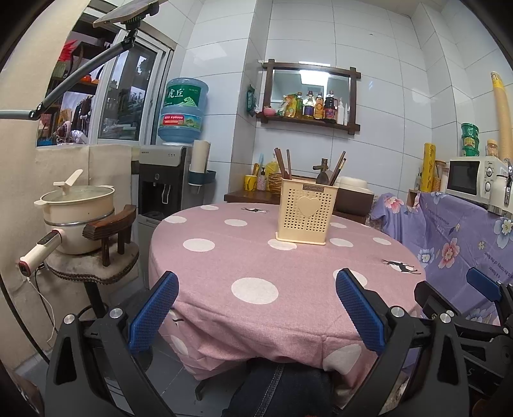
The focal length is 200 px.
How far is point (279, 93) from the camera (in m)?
1.327
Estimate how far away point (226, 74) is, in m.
1.002
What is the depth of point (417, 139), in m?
1.085
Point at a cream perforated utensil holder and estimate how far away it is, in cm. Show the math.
Pixel: (307, 204)
Opposite edges: (279, 209), (331, 215)
Apparent size = sqrt((331 - 279)^2 + (215 - 209)^2) = 52 px
Real size ≈ 13.3 cm
Distance = focal length * real size / apparent size = 200 * 13.3 / 52 = 51.2 cm
